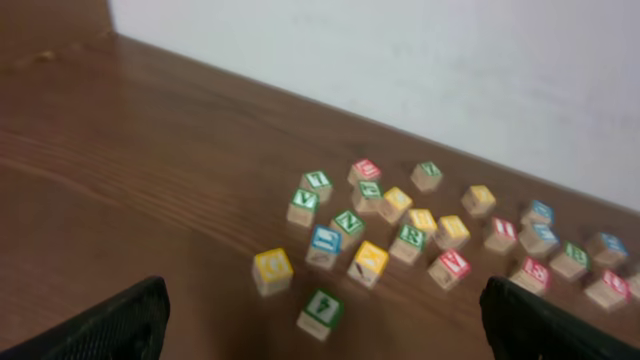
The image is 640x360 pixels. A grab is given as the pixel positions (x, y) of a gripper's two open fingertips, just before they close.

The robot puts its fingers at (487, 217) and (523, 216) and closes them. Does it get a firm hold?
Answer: No

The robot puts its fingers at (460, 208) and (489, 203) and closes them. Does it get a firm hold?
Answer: Yes

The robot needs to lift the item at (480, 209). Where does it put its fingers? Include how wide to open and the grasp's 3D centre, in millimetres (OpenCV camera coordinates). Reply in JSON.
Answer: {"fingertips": [[464, 189], [484, 221]], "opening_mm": 64, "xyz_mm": [228, 37, 487]}

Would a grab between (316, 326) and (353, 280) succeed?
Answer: No

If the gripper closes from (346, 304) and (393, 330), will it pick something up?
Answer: No

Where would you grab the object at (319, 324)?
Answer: [[295, 303], [341, 332]]

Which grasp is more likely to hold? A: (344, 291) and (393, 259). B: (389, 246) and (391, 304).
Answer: A

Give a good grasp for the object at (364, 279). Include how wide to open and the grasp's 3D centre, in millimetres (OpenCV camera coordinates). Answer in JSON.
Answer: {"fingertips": [[344, 257], [385, 280]], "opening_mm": 51, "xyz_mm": [47, 99, 362]}

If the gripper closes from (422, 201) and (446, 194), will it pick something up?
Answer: No

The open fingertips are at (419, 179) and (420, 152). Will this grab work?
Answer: No

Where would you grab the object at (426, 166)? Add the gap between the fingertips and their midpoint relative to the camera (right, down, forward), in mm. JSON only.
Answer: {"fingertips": [[408, 164], [433, 199]], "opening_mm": 75, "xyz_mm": [150, 1, 498]}

